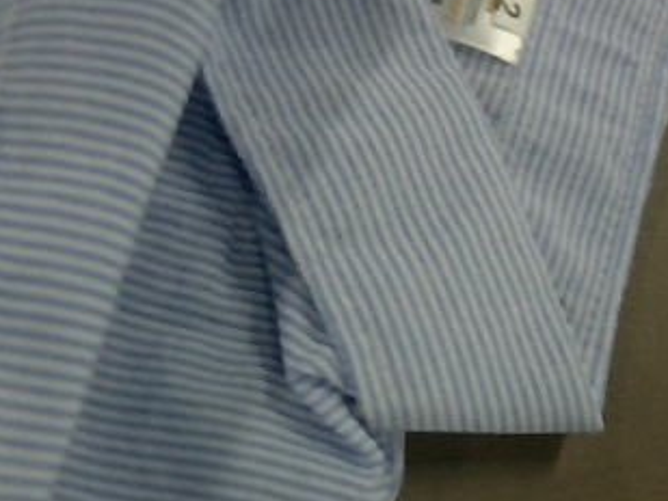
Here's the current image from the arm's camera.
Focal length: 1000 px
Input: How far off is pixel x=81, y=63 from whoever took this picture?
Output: Somewhere near 17.7 centimeters.
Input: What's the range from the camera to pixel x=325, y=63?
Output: Approximately 19.9 centimeters.
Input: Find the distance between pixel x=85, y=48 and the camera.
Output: The camera is 17.8 centimeters from pixel x=85, y=48.
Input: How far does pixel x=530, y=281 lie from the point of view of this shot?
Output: 18.9 centimeters, roughly.
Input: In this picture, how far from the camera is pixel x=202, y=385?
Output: 17.4 centimeters or so.
